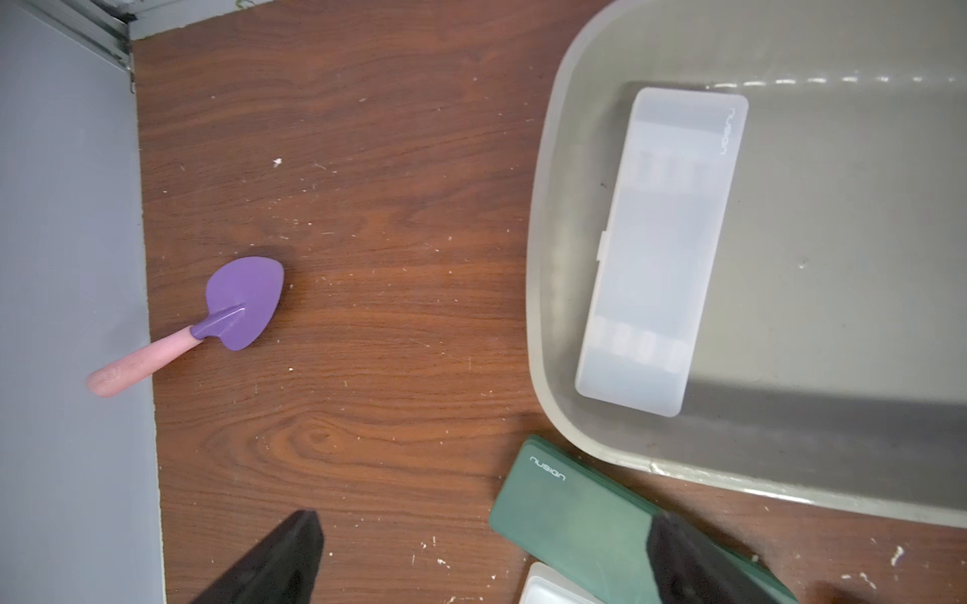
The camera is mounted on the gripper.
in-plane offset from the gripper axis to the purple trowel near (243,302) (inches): left 8.6, then down 1.5
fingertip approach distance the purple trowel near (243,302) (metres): 0.220
